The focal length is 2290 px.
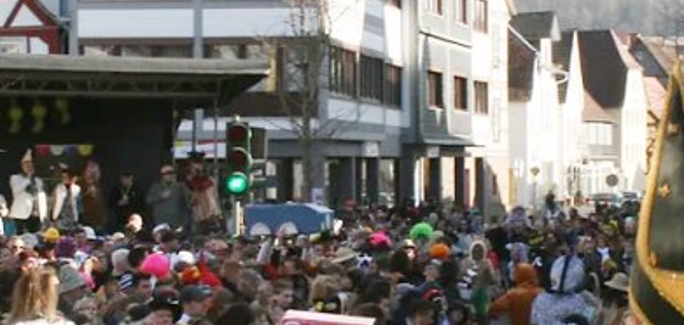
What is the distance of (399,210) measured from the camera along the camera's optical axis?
4768 cm

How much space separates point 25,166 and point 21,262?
544 inches

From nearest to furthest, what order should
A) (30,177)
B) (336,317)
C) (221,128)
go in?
1. (336,317)
2. (30,177)
3. (221,128)

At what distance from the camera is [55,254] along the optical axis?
24144 mm

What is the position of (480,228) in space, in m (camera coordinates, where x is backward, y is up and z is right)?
(-50.34, -1.44, 3.04)

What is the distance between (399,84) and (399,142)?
1.67m

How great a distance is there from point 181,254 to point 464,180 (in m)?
57.4

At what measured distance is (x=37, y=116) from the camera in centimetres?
3641

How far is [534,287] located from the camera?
2178cm

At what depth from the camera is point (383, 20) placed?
62.3 metres

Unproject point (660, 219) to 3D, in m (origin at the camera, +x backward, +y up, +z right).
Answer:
(-5.02, -0.12, 0.70)

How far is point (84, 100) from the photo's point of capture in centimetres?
3655

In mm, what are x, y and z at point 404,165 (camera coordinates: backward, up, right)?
(-67366, -76, 1853)

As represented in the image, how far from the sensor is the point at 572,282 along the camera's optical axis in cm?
2200

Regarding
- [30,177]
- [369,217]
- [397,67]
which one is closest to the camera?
[30,177]

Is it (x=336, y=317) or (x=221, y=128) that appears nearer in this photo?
(x=336, y=317)

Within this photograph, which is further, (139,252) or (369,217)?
(369,217)

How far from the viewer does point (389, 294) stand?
65.0 feet

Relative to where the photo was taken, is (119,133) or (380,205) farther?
(380,205)

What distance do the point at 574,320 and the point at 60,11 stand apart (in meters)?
42.3

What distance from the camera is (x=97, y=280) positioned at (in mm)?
21736

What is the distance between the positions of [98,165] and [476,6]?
4437cm

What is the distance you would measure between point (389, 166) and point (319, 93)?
12.6 meters
